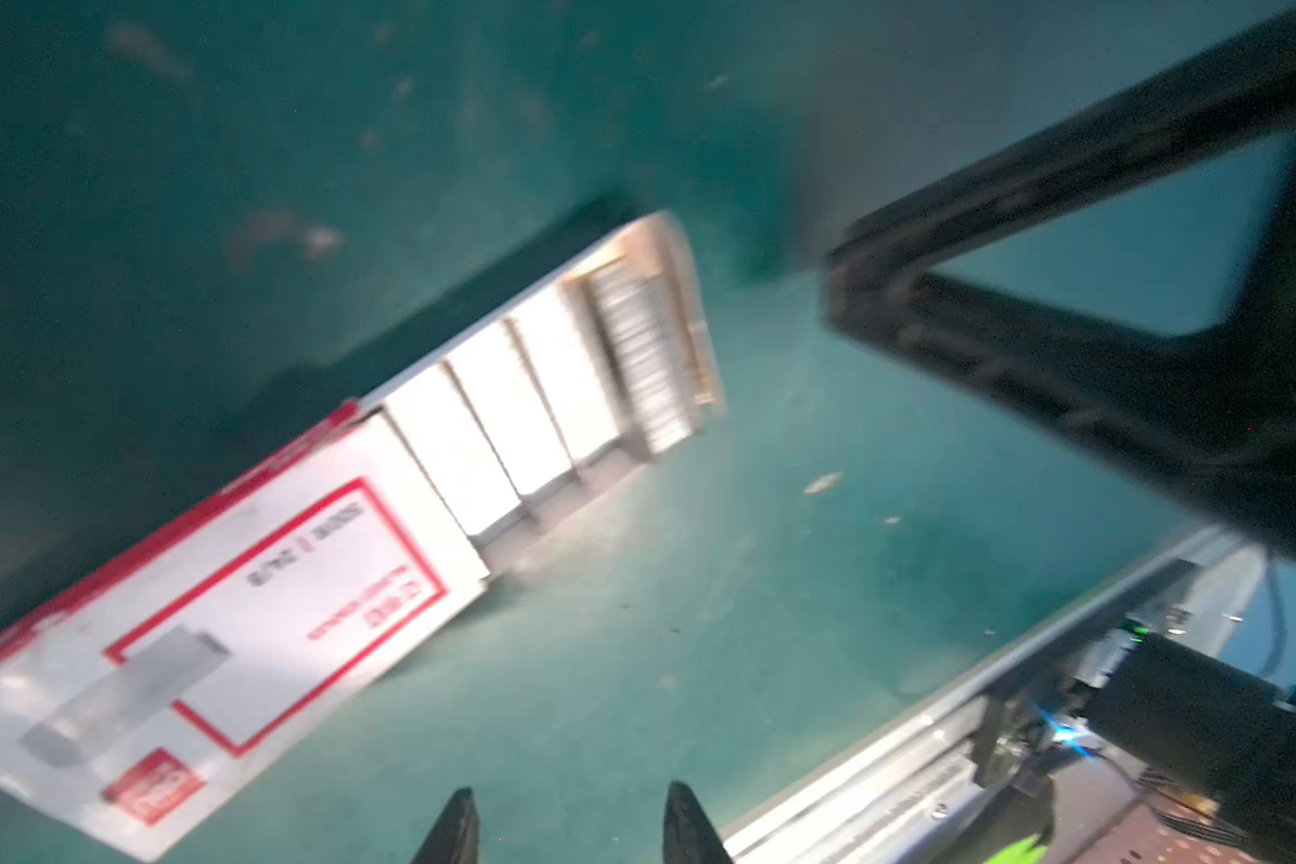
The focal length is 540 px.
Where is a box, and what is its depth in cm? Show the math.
Pixel: (123, 709)
Edges: (131, 550), (276, 760)
Size in the image = sqrt((276 - 131)**2 + (760 - 550)**2) = 255 px
True size ~ 4.0 cm
Distance = focal length * true size / size in the image = 540 * 4.0 / 255 = 8.5 cm
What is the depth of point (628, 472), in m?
0.13
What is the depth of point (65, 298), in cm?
7.3
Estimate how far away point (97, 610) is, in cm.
7.6
